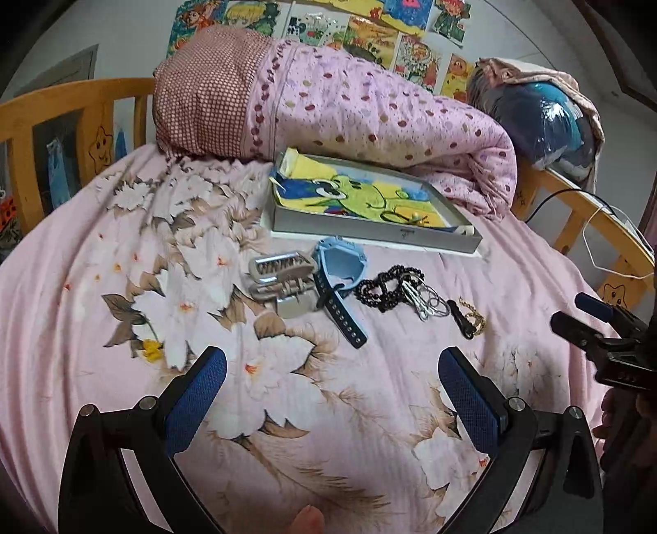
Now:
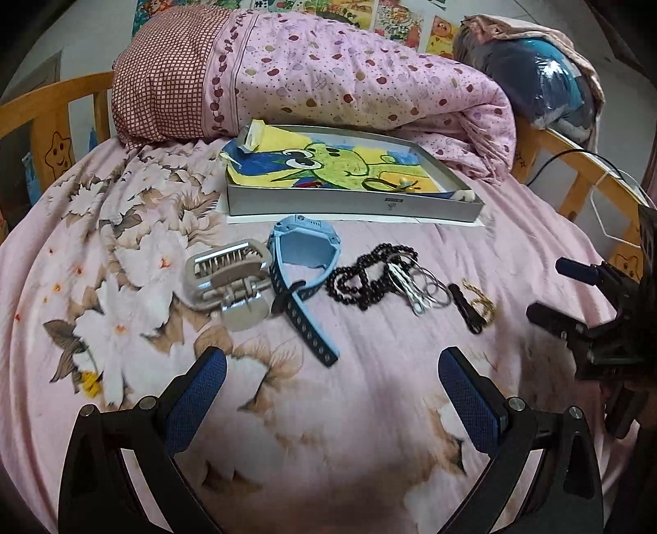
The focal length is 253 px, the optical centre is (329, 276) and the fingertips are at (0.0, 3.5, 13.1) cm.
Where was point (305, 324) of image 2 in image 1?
[343, 315]
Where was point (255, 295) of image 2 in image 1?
[303, 293]
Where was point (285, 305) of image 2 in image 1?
[326, 301]
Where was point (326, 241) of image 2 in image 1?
[357, 258]
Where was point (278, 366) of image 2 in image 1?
[321, 344]
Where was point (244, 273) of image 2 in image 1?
[299, 274]
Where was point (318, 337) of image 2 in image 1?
[353, 325]
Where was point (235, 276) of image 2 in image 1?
[292, 276]
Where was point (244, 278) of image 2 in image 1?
[298, 278]
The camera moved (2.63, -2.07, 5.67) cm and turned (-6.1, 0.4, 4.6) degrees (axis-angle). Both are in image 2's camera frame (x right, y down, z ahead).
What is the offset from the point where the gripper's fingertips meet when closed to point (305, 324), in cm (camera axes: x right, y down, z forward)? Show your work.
Match in image 1: (343, 315)
Lens distortion: small
Corrected for the turn = (343, 315) rotated by (6.1, -0.4, -4.6) degrees = (343, 287)
Disparity in x = 343 - 305 = 38 px
Pixels from centre = 343 - 329 = 14 px
Depth = (focal length · move right - pixels from centre · move ahead) / disparity = (253 · 2.63 - 14 · 5.67) / 38 = (665.39 - 79.38) / 38 = 586.01 / 38 = 15.4 cm
Right of the camera = (x - centre x) · depth / focal length = (305 - 329) · 15.4 / 253 = -1.5 cm
Down from the camera = (y - centre y) · depth / focal length = (324 - 276) · 15.4 / 253 = 2.9 cm
From the fingertips = (right, down, depth) - fingertips = (-1.5, 2.9, 15.4) - (0.0, 3.5, 13.1) = (-1.5, -0.6, 2.3) cm
Would the fingertips close on that exact spot? no
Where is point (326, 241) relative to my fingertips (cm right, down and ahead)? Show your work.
Match in image 1: (357, 258)
Lens distortion: small
Corrected for the turn = (357, 258) rotated by (6.1, -0.4, -4.6) degrees = (353, 229)
Disparity in x = 353 - 326 = 27 px
Pixels from centre = 353 - 329 = 24 px
Depth = (focal length · move right - pixels from centre · move ahead) / disparity = (253 · 2.63 - 24 · 5.67) / 27 = (665.39 - 136.08) / 27 = 529.31 / 27 = 19.6 cm
Right of the camera = (x - centre x) · depth / focal length = (326 - 329) · 19.6 / 253 = -0.2 cm
Down from the camera = (y - centre y) · depth / focal length = (241 - 276) · 19.6 / 253 = -2.7 cm
From the fingertips = (right, down, depth) - fingertips = (-0.2, -2.7, 19.6) - (0.0, 3.5, 13.1) = (-0.2, -6.2, 6.5) cm
Would the fingertips close on that exact spot? no
